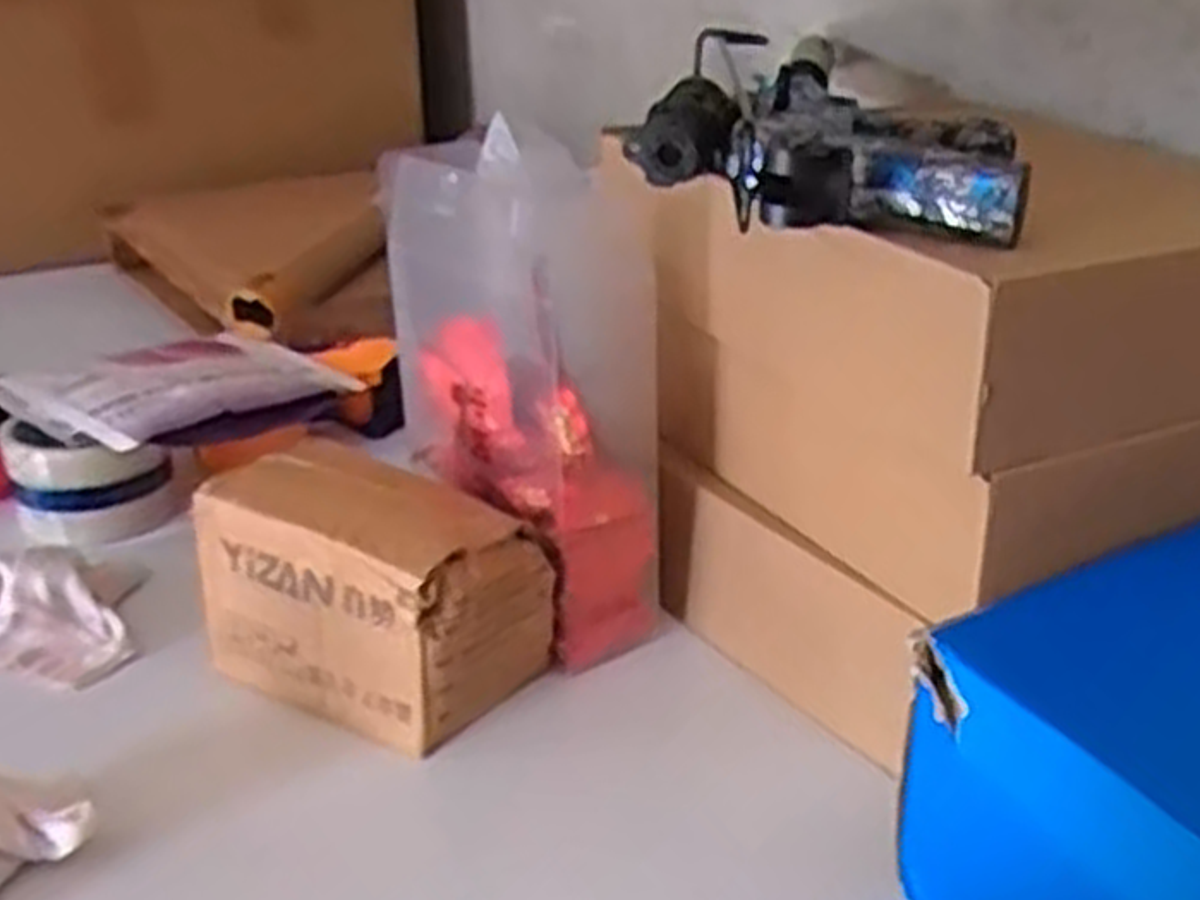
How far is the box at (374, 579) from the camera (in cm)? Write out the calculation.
Endpoints: (190, 510), (548, 666)
Actual size ≈ 18.9 cm
Size in the image = sqrt((548 - 190)^2 + (666 - 510)^2) = 391 px
Focal length ≈ 1360 px
Depth = focal length * actual size / size in the image = 1360 * 18.9 / 391 = 65.7 cm
